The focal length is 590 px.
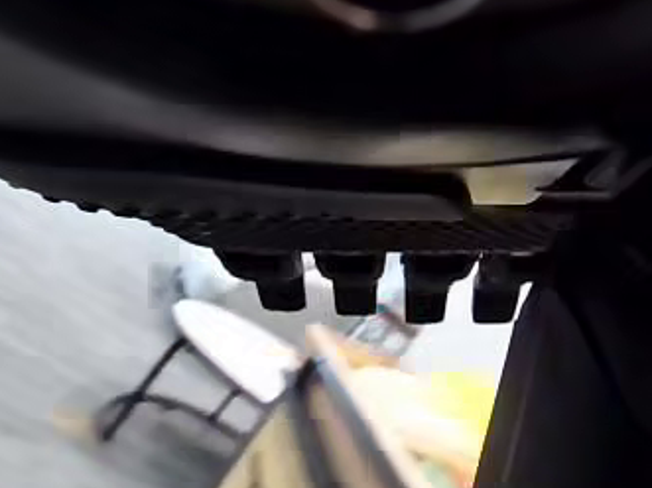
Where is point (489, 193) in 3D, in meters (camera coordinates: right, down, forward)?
(0.017, -0.005, 0.062)

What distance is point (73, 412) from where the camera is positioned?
1.532 metres

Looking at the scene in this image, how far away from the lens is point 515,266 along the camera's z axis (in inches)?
3.95

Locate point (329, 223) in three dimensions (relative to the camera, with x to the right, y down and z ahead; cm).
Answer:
(0.1, -0.2, 7.2)

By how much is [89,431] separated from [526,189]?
1.622 metres

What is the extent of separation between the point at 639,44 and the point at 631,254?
20 millimetres

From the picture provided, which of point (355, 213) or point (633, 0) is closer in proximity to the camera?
point (633, 0)

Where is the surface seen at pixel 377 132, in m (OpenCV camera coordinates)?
(0.005, -0.009, 0.053)

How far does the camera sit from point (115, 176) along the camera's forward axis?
62mm

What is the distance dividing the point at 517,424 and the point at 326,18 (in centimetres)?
4.5

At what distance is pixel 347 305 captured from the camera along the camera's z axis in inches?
5.38

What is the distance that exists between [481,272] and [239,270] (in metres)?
0.047

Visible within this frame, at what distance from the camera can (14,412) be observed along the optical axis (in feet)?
4.536

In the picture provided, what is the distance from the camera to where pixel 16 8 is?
0.049 m

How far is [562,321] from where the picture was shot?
2.33 inches

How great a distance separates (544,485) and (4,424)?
4.918 feet

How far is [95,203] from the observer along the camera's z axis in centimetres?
6.9

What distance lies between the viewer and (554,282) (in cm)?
6.2

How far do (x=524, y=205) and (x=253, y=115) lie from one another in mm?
30
